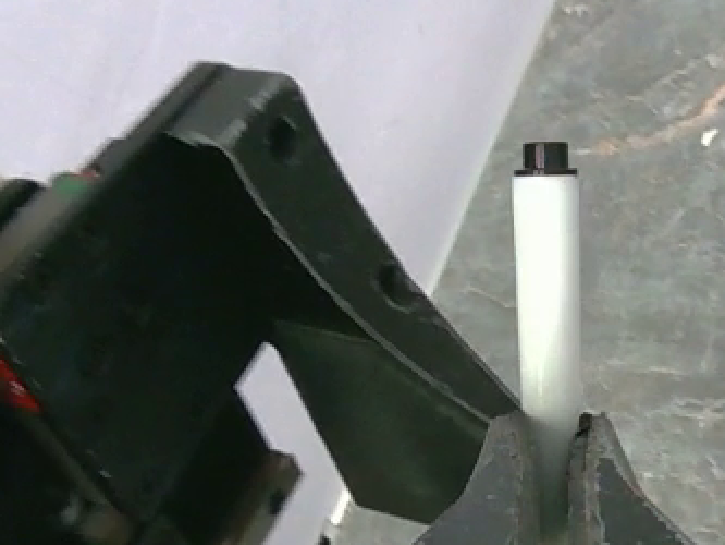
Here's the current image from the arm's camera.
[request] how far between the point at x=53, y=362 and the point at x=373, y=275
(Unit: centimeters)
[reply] My estimate is 5.3 cm.
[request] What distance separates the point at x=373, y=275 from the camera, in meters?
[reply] It's 0.169 m away.
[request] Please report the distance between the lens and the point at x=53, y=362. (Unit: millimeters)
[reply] Somewhere near 143 mm.
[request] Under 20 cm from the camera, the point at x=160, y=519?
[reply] Yes.
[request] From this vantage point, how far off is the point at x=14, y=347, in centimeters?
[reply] 13.8 cm from the camera.
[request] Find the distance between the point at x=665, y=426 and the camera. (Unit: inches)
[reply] Maybe 16.8 in.
